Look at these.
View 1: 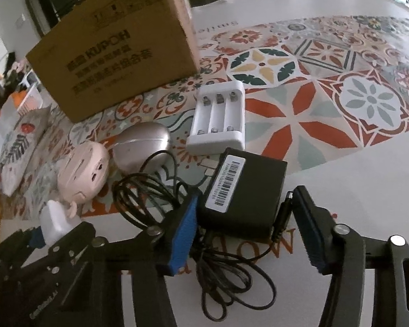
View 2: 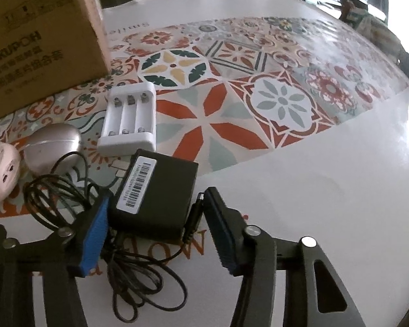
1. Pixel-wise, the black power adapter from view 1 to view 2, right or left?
left
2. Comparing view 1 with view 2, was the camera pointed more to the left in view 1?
yes
